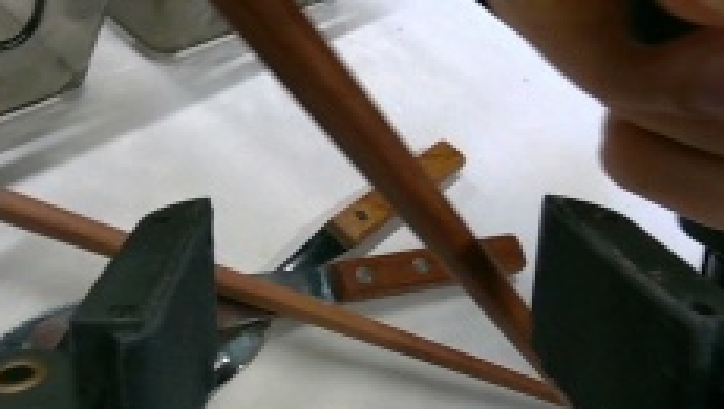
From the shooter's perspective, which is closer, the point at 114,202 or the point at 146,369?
the point at 146,369

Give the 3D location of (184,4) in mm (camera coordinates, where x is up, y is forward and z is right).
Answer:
(75, 253, -67)

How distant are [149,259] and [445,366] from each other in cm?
14.3

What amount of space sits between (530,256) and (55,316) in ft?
0.662

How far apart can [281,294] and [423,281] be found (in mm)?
62

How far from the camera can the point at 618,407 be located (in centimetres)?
10.2

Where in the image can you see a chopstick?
(347, 121)

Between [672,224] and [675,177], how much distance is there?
30.7 centimetres

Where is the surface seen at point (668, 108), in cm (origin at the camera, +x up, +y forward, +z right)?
(1.2, 9.0, 3.9)

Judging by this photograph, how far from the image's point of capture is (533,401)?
0.242 m

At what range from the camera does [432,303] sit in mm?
250

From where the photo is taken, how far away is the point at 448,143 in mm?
309

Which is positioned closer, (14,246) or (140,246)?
(140,246)

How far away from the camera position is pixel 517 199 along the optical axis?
0.326m

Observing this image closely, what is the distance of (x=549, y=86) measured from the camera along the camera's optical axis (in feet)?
1.408

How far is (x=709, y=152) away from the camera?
0.099m

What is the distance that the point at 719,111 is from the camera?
85 millimetres

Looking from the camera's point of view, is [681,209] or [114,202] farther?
[114,202]
